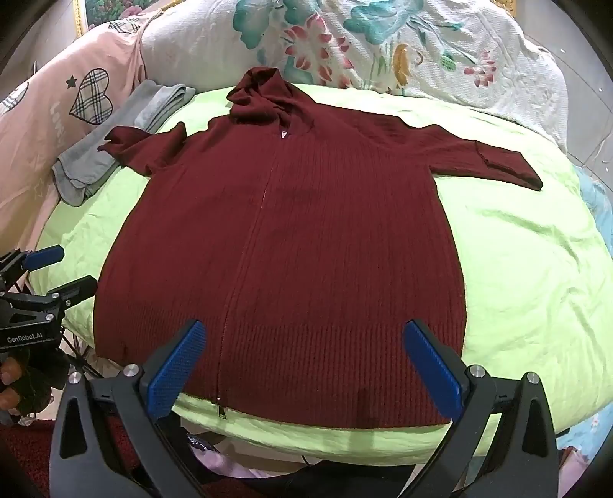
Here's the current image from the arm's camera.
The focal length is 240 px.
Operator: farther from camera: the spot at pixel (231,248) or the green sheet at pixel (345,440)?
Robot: The spot at pixel (231,248) sits farther back.
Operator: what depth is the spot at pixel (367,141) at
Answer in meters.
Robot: The spot at pixel (367,141) sits about 0.360 meters away.
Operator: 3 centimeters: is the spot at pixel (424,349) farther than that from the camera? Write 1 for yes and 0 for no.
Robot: 1
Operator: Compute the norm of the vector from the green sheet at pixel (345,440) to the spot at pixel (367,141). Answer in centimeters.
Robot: About 40.8 centimeters, straight-line.
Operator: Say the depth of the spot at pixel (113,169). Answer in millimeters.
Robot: About 428 millimeters.
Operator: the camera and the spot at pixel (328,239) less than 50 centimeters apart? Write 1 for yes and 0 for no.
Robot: 1
